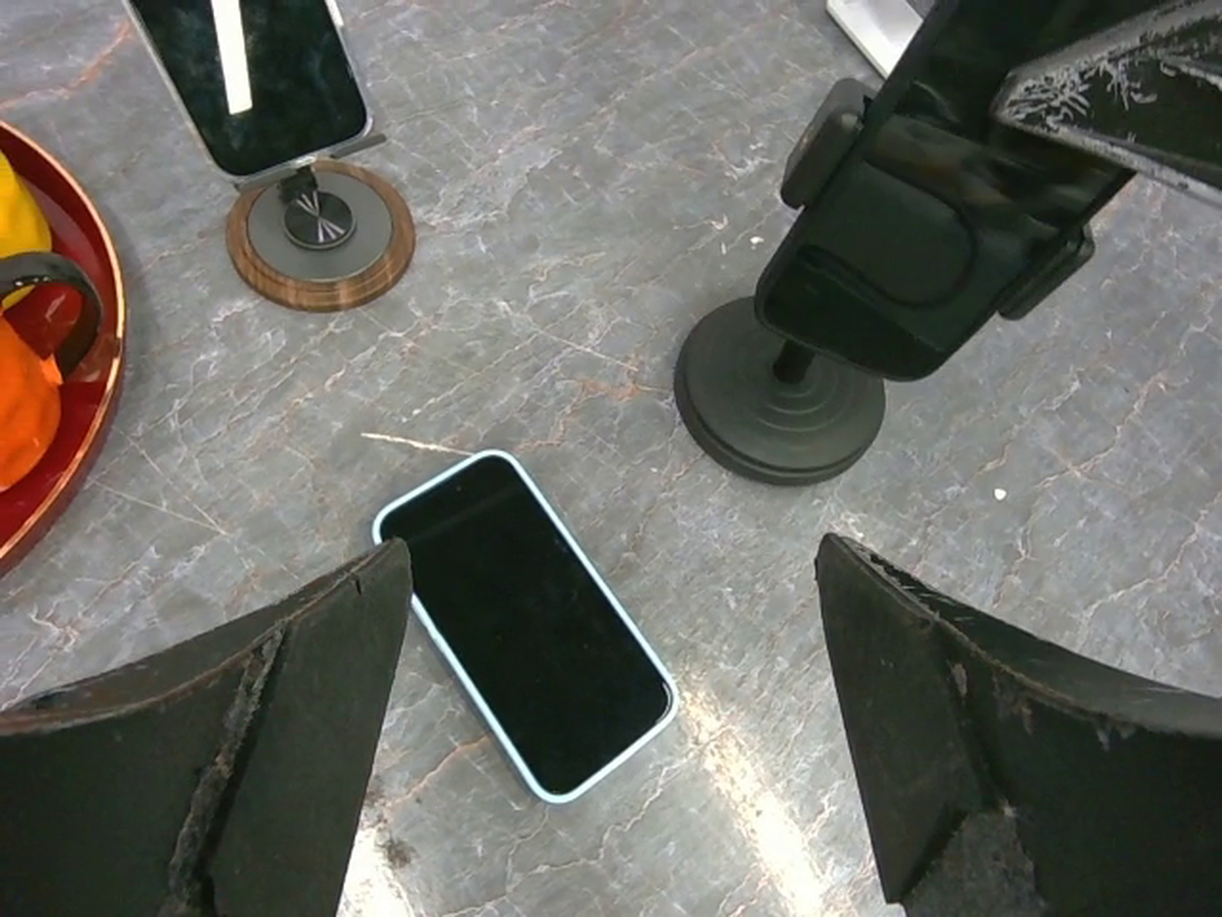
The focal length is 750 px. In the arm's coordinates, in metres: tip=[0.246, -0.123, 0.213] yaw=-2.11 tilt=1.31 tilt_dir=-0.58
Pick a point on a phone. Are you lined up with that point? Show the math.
Phone: at (527, 623)
Where the gripper would land if it went straight down: (543, 685)
Offset right in the image ≈ -0.009 m
Offset up in the image ≈ 0.026 m
Image right, in the arm's axes = (cos(yaw), sin(yaw)) = (cos(-2.11), sin(-2.11)) = (-0.513, -0.858)
Image up, in the arm's axes = (-sin(yaw), cos(yaw)) = (0.858, -0.513)
Move = offset right · image right + offset up · image up = -0.009 · (-0.513, -0.858) + 0.026 · (0.858, -0.513) = (0.027, -0.006) m
Goal = tip + move = (0.246, -0.123) + (0.027, -0.006) = (0.273, -0.129) m
Length of the move = √(0.027² + (-0.006)²) = 0.028 m
Lined up (within 0.02 m)? 0.028 ≥ 0.02, so no
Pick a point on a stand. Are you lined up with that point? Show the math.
Stand: at (783, 400)
Where the gripper would land if it went straight down: (543, 685)
Offset right in the image ≈ 0.117 m
Offset up in the image ≈ 0.143 m
Image right, in the arm's axes = (cos(yaw), sin(yaw)) = (cos(-2.11), sin(-2.11)) = (-0.513, -0.858)
Image up, in the arm's axes = (-sin(yaw), cos(yaw)) = (0.858, -0.513)
Move = offset right · image right + offset up · image up = 0.117 · (-0.513, -0.858) + 0.143 · (0.858, -0.513) = (0.063, -0.174) m
Goal = tip + move = (0.246, -0.123) + (0.063, -0.174) = (0.309, -0.297) m
Length of the move = √(0.063² + (-0.174)²) = 0.185 m
Lined up (within 0.02 m)? 0.185 ≥ 0.02, so no
